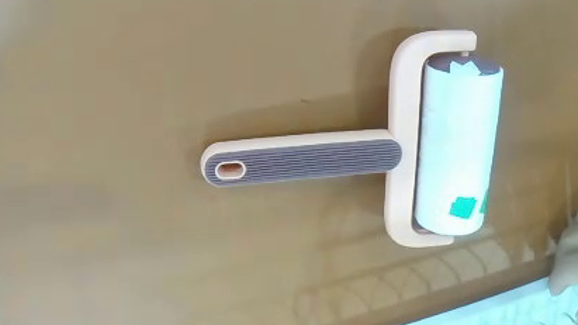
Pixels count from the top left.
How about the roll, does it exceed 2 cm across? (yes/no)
Yes.
